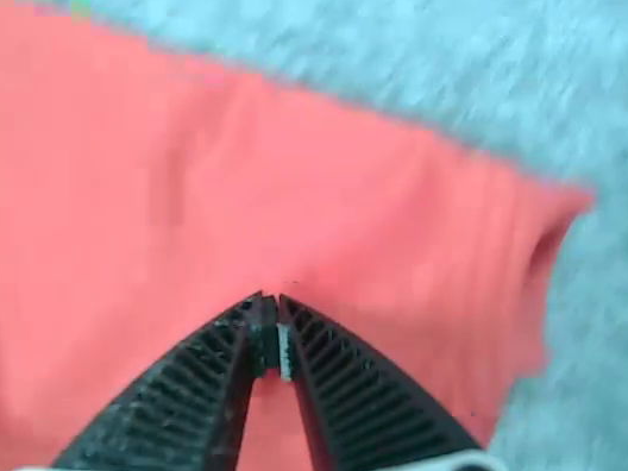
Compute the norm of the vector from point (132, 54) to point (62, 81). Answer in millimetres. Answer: 21 mm
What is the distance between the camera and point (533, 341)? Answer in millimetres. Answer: 144 mm
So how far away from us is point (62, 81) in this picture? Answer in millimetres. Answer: 148 mm
